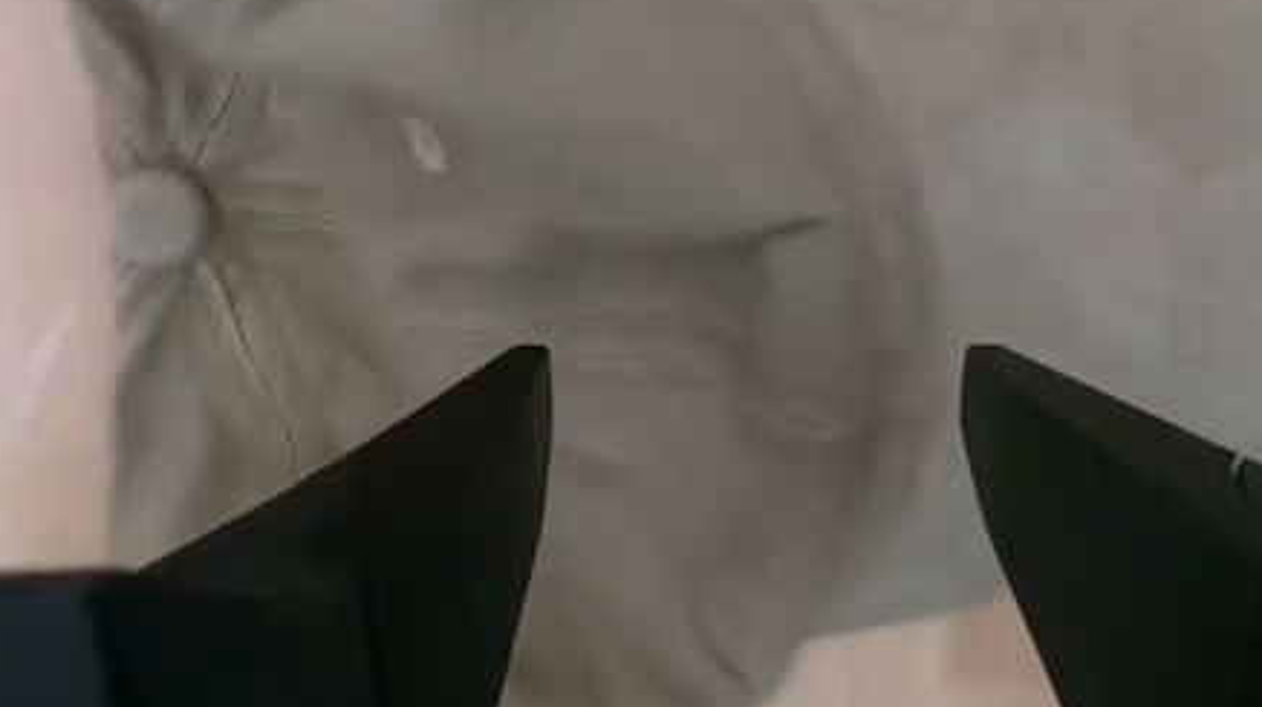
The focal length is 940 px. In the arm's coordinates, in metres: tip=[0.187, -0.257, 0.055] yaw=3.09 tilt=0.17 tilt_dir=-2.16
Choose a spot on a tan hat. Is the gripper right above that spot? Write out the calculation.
Tan hat: at (758, 111)
Going straight down, the gripper lands at: (704, 265)
Offset right in the image ~ 0.010 m
Offset up in the image ~ 0.029 m
Image right, in the arm's axes = (cos(yaw), sin(yaw)) = (cos(3.09), sin(3.09)) = (-0.999, 0.052)
Image up, in the arm's axes = (-sin(yaw), cos(yaw)) = (-0.052, -0.999)
Move = offset right * image right + offset up * image up = 0.010 * (-0.999, 0.052) + 0.029 * (-0.052, -0.999) = (-0.011, -0.028) m
New position = tip + move = (0.187, -0.257) + (-0.011, -0.028) = (0.176, -0.285) m
Length of the move = sqrt((-0.011)**2 + (-0.028)**2) = 0.030 m
Lined up (within 0.02 m)? 0.030 >= 0.02, so no
